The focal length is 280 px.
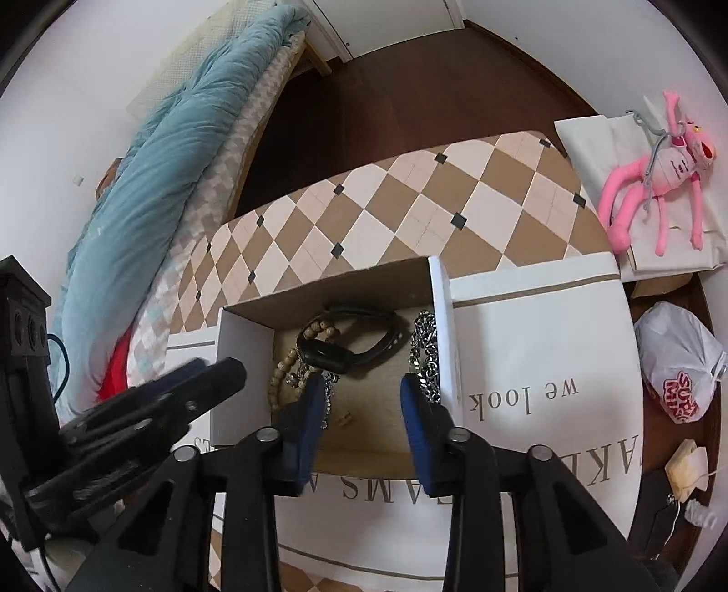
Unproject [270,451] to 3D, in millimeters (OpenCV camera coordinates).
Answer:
(-27, 41, 72)

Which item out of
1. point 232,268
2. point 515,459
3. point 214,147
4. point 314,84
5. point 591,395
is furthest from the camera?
point 314,84

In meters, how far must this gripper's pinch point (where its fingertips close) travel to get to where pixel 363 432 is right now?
0.098

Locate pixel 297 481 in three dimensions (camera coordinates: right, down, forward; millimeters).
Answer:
(-17, 46, 64)

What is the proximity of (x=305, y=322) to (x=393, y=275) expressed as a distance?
0.107m

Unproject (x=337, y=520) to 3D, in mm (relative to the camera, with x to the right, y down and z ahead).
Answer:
(-20, 178, 190)

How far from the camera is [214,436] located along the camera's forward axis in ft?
0.599

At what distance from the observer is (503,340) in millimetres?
184

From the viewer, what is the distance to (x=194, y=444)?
288 millimetres

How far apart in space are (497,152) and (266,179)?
1.221 meters

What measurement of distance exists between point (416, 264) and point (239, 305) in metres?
0.143

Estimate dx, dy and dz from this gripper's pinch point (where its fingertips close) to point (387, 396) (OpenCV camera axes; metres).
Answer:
(0.019, 0.030, 0.079)

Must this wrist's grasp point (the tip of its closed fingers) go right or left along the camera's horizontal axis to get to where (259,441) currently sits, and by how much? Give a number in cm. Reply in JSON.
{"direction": "left", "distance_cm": 3.2}

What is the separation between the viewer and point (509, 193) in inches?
8.34

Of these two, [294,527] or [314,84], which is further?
[314,84]

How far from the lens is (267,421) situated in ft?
0.788

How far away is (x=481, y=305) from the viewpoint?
0.198m

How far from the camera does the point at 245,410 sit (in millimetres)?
219

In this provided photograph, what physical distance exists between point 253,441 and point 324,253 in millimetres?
228

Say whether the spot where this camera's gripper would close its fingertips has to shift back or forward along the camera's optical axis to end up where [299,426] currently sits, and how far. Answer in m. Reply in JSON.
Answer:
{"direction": "back", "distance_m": 0.045}

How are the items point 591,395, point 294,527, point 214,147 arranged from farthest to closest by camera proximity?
point 214,147 > point 294,527 > point 591,395

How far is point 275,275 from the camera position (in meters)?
0.303

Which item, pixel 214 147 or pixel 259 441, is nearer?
pixel 259 441

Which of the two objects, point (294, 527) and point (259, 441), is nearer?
point (259, 441)

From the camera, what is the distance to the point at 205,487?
0.200 ft

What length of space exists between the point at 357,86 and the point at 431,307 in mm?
1573

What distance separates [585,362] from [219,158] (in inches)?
28.99
